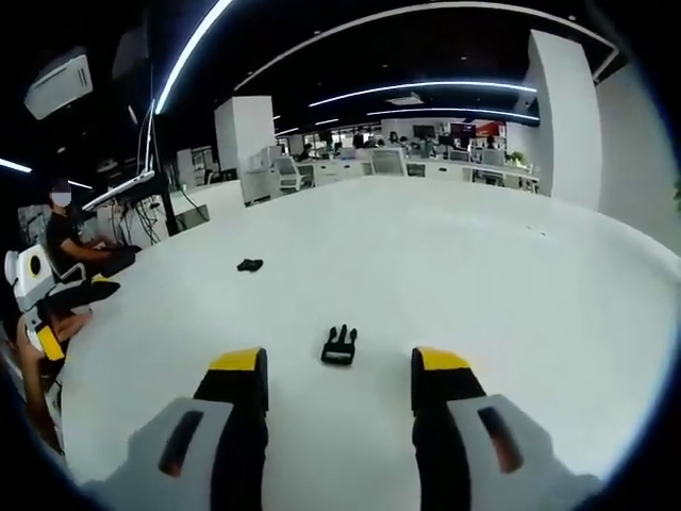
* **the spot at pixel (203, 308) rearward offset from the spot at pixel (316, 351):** 0.052 m
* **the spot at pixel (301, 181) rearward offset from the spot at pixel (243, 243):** 3.054 m
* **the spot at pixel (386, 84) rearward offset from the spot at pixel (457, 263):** 3.482 m
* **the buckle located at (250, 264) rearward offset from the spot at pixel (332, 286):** 0.042 m
